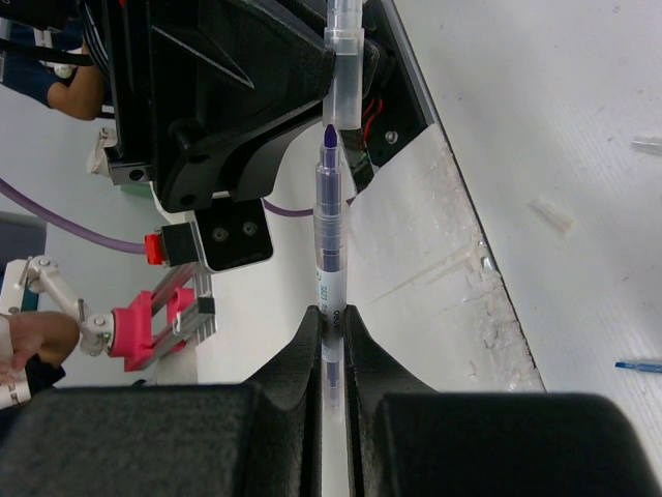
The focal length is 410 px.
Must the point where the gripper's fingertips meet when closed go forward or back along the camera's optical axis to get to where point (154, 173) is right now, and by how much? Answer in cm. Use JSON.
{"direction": "forward", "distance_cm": 2.5}

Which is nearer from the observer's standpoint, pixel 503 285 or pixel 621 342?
pixel 621 342

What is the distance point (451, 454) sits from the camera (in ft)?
0.100

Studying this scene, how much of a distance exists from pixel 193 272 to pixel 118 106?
676 mm

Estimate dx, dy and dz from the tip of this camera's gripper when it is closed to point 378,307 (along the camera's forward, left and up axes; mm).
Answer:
(262, -41, -35)

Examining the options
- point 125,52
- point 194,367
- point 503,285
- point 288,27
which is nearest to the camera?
point 288,27

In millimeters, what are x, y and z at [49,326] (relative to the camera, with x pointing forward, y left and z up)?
(819, 591, -146)

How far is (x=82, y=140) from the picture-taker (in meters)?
2.187

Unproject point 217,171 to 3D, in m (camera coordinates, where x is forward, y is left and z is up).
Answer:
(0.169, 0.051, 0.035)

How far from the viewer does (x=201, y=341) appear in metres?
0.744

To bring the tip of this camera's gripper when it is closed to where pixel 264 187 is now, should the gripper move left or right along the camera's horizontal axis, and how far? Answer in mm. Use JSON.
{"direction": "left", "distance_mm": 35}

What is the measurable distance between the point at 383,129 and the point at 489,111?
117mm

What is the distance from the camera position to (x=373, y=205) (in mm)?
433

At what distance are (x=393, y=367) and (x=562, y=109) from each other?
29.0 cm

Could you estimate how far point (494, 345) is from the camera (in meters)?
0.312

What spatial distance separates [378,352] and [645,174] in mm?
252

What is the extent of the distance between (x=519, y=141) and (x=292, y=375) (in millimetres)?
303

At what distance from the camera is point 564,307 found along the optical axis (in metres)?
0.281

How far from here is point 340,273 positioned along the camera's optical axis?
12.6cm

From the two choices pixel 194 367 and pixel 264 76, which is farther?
pixel 194 367

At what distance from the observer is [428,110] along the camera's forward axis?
39.0cm

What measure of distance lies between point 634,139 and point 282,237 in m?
0.410

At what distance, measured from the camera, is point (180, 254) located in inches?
8.81

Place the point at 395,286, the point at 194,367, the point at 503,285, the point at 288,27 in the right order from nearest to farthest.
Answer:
the point at 288,27 → the point at 503,285 → the point at 395,286 → the point at 194,367

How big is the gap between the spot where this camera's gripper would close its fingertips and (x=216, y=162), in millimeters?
73

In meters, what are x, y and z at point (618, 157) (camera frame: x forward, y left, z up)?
(0.265, -0.184, 0.064)

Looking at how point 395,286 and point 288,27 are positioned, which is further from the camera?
point 395,286
